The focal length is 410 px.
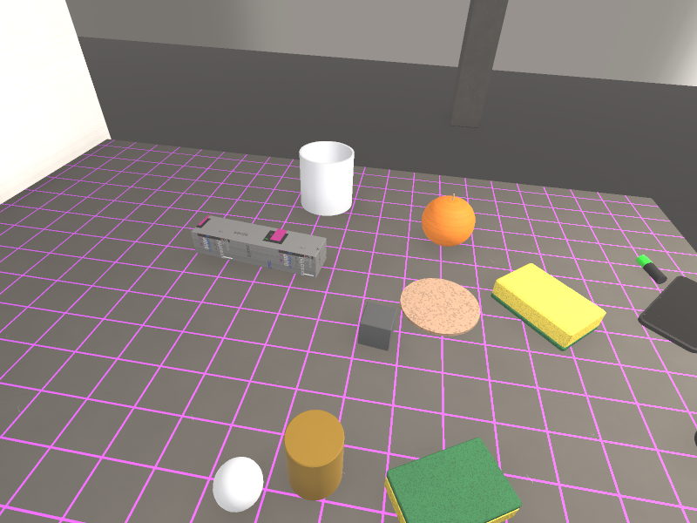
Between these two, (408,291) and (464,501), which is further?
(408,291)

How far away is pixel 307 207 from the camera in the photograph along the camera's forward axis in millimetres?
701

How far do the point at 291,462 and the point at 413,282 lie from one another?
306 mm

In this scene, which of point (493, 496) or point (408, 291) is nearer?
point (493, 496)

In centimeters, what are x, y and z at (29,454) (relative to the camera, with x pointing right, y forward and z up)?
(-28.5, 36.8, -17.2)

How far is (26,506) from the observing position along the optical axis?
0.336m

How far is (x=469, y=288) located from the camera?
0.565 meters

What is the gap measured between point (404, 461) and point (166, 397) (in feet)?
0.796

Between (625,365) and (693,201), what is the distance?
2.439 m

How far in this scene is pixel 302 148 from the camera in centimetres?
68.1

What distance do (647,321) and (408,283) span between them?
0.987 feet

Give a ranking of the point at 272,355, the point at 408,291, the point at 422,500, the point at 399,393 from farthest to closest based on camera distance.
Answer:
the point at 408,291 → the point at 272,355 → the point at 399,393 → the point at 422,500

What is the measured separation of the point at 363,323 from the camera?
0.459 m

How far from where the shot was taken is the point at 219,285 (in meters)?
0.552

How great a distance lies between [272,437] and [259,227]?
0.301 m

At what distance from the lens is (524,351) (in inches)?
18.99

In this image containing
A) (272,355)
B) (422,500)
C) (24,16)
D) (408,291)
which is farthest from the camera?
(24,16)

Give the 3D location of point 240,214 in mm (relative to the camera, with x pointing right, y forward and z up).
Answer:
(-181, 689, 78)

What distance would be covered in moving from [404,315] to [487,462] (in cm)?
20.2

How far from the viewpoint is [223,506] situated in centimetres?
32.1

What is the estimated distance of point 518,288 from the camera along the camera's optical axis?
1.718ft

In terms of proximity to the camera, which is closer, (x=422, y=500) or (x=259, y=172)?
(x=422, y=500)

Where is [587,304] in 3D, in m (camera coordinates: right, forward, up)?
(0.292, 0.504, -0.053)
